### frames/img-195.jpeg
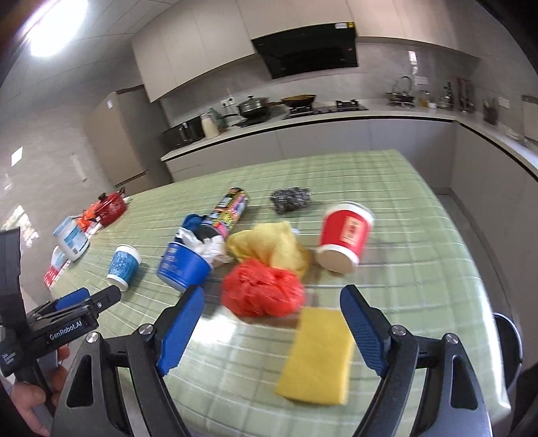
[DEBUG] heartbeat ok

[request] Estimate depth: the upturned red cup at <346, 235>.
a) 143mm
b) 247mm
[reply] b
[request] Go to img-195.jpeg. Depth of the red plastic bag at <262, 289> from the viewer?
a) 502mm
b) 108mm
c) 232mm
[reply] c
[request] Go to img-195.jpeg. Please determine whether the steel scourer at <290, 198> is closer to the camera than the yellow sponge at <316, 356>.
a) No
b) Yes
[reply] a
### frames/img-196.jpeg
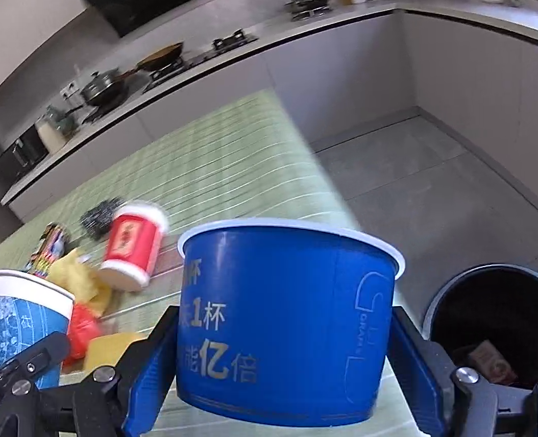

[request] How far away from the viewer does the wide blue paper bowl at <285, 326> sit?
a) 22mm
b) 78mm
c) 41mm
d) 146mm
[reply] b
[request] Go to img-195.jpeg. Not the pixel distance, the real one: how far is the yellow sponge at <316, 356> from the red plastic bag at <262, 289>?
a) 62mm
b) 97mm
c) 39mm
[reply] b
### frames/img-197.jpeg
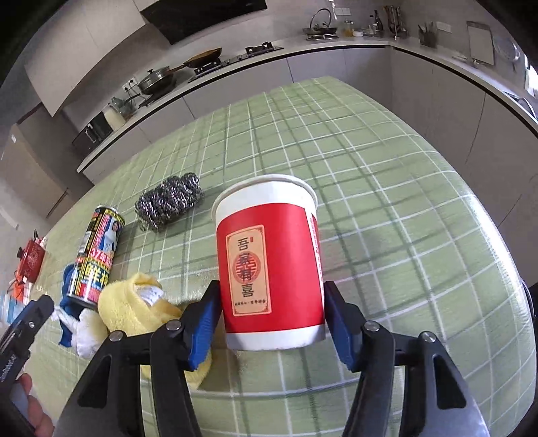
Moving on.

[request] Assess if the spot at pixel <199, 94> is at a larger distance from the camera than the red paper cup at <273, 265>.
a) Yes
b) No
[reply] a
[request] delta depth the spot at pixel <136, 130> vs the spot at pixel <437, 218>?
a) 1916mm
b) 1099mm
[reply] b
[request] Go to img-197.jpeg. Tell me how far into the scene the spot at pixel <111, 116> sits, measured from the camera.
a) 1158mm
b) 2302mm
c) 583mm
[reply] a
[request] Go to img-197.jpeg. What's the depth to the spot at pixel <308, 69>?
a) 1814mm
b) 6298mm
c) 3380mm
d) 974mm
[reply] d
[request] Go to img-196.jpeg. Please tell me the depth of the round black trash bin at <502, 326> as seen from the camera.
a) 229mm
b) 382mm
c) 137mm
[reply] b
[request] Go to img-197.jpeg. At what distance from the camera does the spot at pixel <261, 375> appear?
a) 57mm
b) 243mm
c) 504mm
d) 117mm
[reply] d
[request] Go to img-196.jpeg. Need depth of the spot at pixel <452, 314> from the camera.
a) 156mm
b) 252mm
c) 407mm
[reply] c
